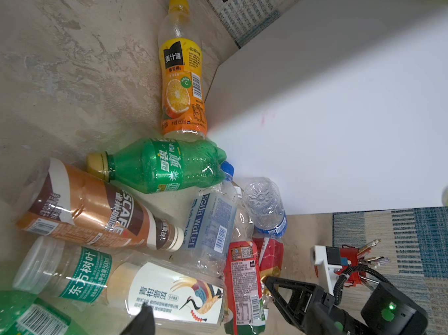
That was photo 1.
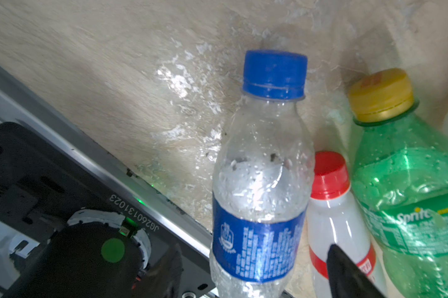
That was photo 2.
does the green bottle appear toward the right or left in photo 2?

right

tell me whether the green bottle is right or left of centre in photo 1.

left

